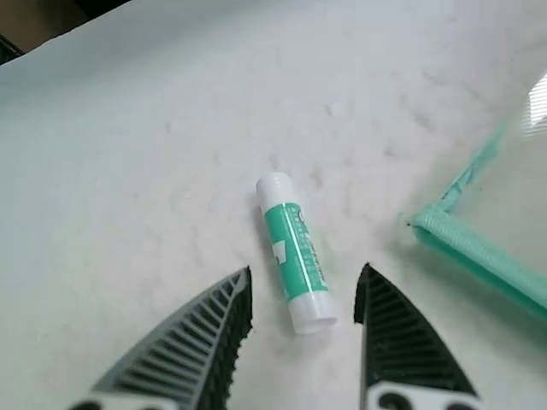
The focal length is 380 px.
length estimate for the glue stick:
3.5 inches
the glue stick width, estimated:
0.8 inches
